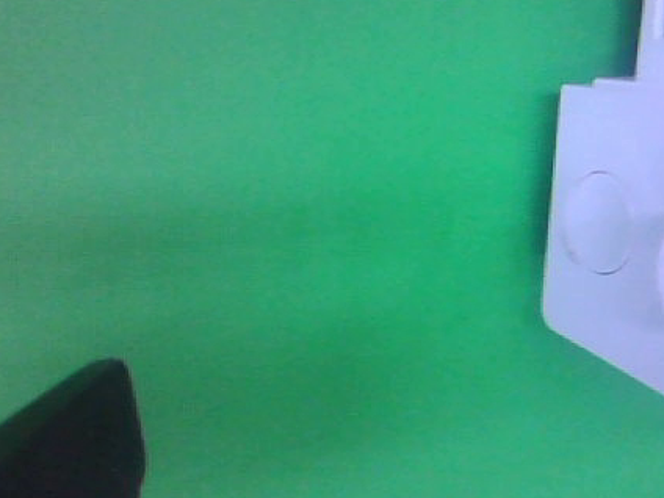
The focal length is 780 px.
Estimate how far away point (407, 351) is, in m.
0.286
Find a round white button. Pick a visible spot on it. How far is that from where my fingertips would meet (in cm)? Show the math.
Where the fingertips would meet: at (423, 401), depth ≈ 12.0 cm
Round white button: at (602, 223), depth ≈ 25.4 cm
Forward = object depth - fingertip depth = 25.4 - 12.0 = 13.4 cm
Right of the fingertips ≈ 5.8 cm
Down from the fingertips ≈ -2.3 cm
Straight-line distance = √(forward² + right² + down²) = √(13.4² + 5.8² + (-2.3)²) = 14.8 cm
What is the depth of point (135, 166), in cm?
22.7
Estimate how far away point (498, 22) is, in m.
0.269
